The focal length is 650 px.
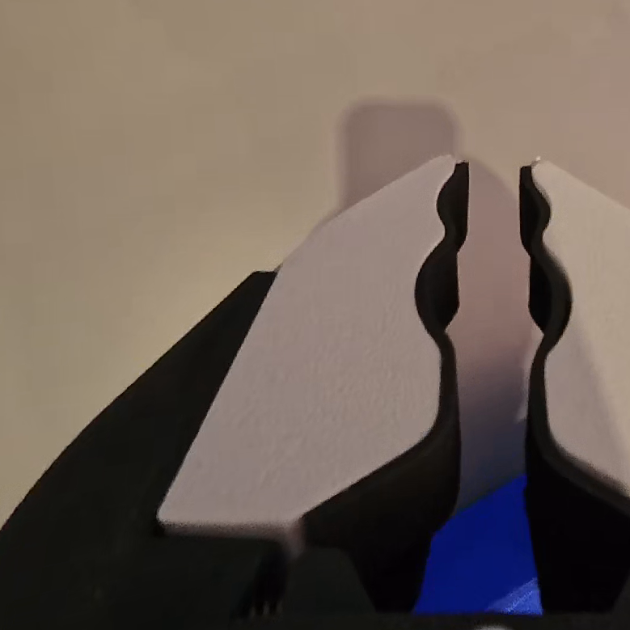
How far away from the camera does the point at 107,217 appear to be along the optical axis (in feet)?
0.952

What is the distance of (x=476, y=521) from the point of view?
272mm

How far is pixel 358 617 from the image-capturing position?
5.7 cm

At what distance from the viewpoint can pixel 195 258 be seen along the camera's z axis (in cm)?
29.0

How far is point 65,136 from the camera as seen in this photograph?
0.945ft

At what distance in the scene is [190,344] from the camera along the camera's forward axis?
91 mm
